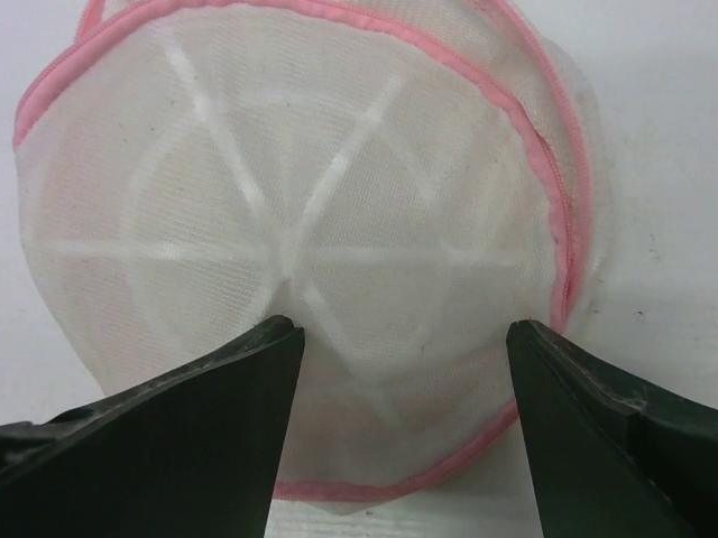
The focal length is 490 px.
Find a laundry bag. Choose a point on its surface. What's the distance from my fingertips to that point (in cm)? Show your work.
Where the fingertips would meet: pixel (402, 328), depth ~ 14.9 cm
Laundry bag: pixel (319, 161), depth ~ 15.7 cm
Forward = object depth - fingertip depth = 15.7 - 14.9 = 0.8 cm
Right of the fingertips ~ -2.7 cm
Down from the fingertips ~ -5.3 cm
Total distance = sqrt(forward**2 + right**2 + down**2) = sqrt(0.8**2 + (-2.7)**2 + (-5.3)**2) = 6.0 cm
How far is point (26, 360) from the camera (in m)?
0.182
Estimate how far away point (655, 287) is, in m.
0.159
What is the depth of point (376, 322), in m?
0.155
